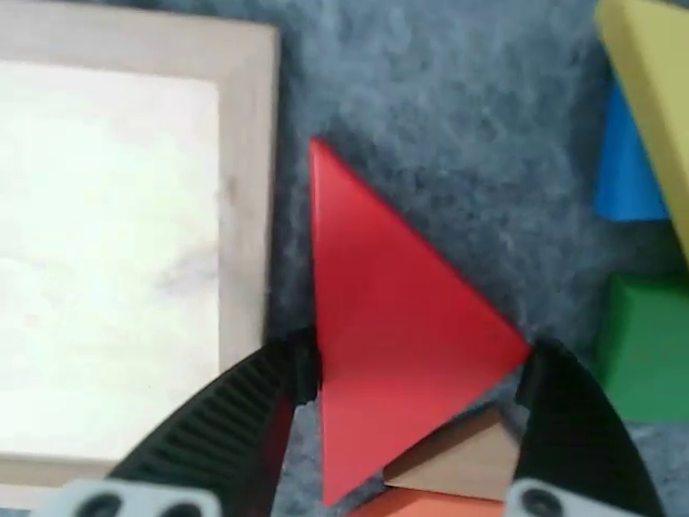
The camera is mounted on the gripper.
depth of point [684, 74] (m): 0.073
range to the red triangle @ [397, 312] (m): 0.107
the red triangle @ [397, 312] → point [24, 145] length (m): 0.082
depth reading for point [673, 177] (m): 0.083
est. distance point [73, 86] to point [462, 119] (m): 0.073
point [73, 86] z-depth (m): 0.091
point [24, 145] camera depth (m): 0.095
